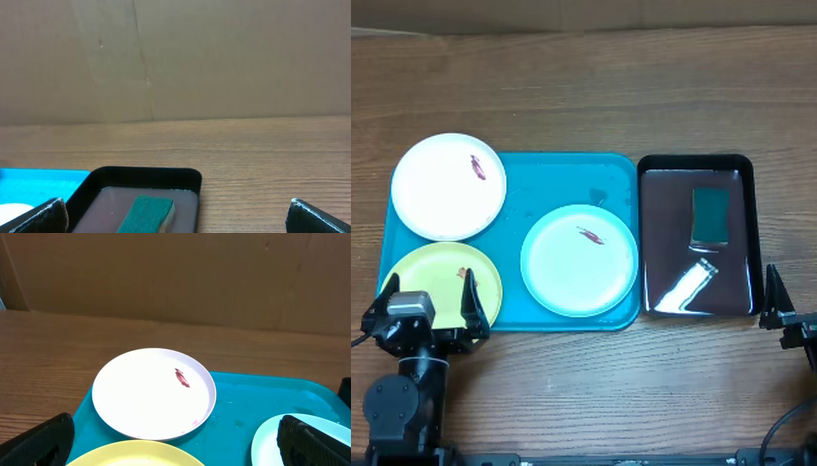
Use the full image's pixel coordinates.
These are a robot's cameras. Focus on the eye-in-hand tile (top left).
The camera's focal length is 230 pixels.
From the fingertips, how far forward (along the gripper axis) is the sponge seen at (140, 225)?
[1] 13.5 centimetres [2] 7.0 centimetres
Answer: [1]
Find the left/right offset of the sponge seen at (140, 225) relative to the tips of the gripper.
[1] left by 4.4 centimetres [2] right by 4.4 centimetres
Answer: [1]
